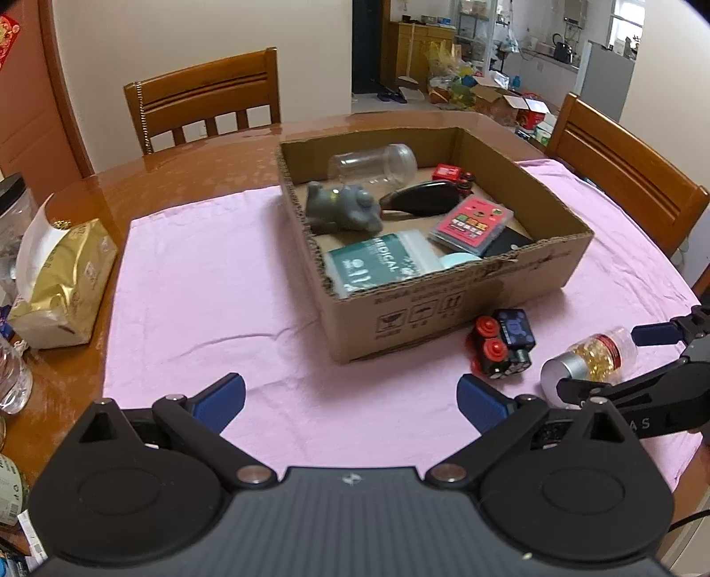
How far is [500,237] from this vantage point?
12.00 inches

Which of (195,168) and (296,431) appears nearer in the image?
(296,431)

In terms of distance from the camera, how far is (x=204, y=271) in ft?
0.991

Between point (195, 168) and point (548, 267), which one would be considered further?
point (195, 168)

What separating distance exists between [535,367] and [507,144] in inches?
19.28

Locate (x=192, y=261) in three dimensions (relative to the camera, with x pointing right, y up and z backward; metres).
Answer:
(-0.163, 0.038, -0.311)

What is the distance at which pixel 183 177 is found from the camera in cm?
43.3

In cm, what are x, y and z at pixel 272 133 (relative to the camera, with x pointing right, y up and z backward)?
(-14.1, 29.5, -52.9)

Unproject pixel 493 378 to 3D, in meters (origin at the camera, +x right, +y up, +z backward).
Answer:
(0.110, -0.062, -0.234)

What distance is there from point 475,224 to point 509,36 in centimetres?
462.2

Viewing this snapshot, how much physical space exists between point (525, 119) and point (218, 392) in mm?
3644

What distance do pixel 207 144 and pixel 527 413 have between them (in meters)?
0.618

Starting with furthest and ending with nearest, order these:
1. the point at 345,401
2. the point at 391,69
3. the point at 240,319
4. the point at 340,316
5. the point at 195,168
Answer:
the point at 391,69, the point at 195,168, the point at 240,319, the point at 345,401, the point at 340,316

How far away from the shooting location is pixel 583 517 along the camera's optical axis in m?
0.038

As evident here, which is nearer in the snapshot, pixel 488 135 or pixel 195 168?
pixel 195 168

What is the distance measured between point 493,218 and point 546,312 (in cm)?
10.8

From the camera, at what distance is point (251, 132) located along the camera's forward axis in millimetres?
537

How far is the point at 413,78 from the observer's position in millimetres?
3168

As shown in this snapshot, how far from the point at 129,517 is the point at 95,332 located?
11.84 inches

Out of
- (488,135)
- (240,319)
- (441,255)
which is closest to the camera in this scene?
(240,319)

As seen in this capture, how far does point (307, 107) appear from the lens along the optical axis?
6.113 feet

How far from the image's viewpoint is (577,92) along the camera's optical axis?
4.891ft

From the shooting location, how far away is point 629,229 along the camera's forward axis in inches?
14.80
